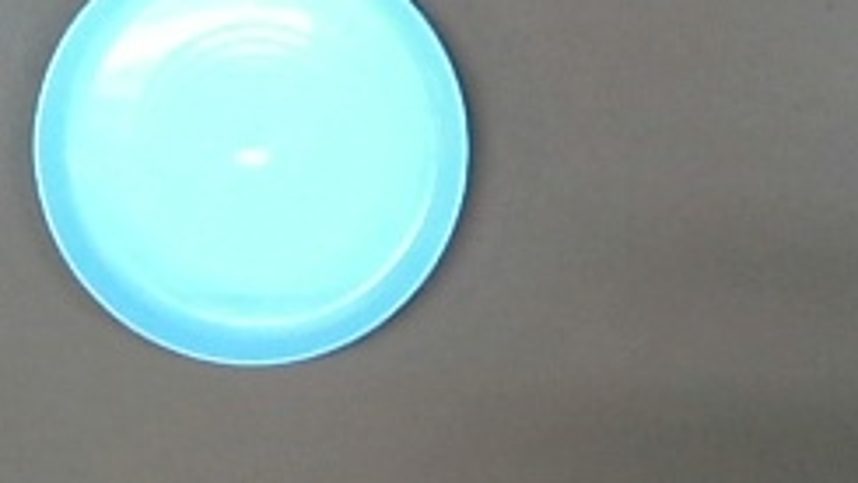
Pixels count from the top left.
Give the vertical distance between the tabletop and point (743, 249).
0.0 cm.
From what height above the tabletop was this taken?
59.7 cm.
